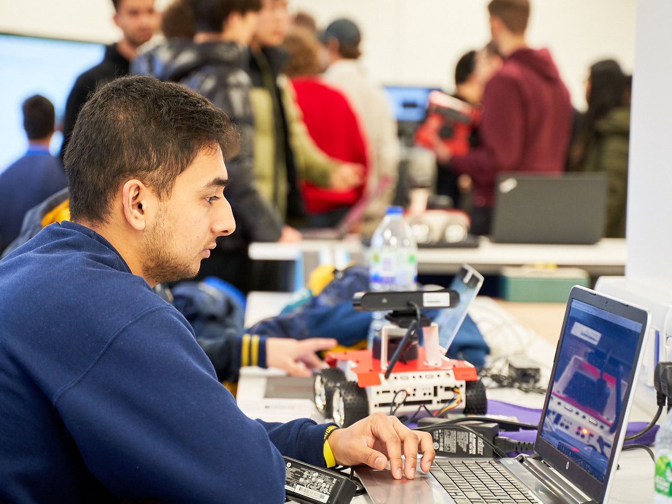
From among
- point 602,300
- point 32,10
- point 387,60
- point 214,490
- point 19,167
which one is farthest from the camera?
point 387,60

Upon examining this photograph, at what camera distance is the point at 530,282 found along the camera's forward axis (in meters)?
2.87

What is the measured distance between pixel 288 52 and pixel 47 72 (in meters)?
1.94

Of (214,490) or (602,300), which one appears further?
(602,300)

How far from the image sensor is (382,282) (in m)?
2.30

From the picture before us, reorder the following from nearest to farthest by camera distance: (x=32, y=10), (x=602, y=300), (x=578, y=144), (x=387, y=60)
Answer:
(x=602, y=300), (x=578, y=144), (x=32, y=10), (x=387, y=60)

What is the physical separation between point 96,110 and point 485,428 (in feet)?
2.67

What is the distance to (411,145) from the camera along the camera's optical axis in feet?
19.5

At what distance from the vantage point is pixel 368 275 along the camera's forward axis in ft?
7.45

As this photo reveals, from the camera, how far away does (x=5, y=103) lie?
5103mm

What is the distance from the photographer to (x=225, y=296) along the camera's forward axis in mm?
2337

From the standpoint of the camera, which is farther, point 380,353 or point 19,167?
point 19,167

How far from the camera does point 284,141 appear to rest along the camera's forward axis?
3.60 m

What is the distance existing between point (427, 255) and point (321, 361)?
4.12ft

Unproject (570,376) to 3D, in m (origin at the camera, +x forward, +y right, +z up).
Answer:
(1.20, 0.35, -0.19)

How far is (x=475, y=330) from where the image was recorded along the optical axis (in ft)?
6.48

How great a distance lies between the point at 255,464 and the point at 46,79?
16.0ft

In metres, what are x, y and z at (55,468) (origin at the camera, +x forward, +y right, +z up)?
(1.00, -0.36, -0.28)

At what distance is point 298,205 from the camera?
12.7 ft

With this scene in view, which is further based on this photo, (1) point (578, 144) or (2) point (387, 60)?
(2) point (387, 60)

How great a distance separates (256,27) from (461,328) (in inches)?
74.3

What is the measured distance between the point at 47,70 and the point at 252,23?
2.69 meters

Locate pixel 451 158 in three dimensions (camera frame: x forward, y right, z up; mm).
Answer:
(3991, 579, 468)
